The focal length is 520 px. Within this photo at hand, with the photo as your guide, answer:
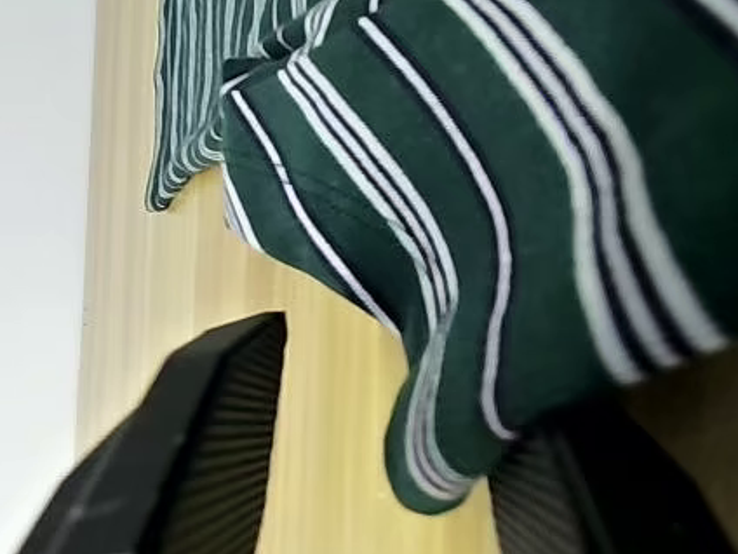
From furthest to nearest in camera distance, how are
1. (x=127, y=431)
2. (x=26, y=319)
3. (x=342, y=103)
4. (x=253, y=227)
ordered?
1. (x=26, y=319)
2. (x=253, y=227)
3. (x=342, y=103)
4. (x=127, y=431)

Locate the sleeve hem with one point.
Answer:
[449, 422]

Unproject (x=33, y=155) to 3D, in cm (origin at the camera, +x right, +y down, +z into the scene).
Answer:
(-38.3, -13.9, 60.3)

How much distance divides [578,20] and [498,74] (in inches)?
0.56

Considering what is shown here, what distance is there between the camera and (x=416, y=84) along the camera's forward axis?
0.325ft

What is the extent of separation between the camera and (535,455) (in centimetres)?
7.0

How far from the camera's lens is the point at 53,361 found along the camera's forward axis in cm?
61.9

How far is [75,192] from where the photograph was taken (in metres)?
0.623

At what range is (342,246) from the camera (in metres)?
0.123

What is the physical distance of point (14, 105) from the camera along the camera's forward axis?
591 mm

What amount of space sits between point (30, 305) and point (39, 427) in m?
0.141

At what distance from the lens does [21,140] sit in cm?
59.8

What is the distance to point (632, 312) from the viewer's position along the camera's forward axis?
7.4 centimetres

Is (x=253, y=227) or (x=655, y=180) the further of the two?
(x=253, y=227)

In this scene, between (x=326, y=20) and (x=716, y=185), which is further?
(x=326, y=20)

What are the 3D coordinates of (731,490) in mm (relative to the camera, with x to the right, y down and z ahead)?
(54, 32, 79)

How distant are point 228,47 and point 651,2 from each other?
202mm
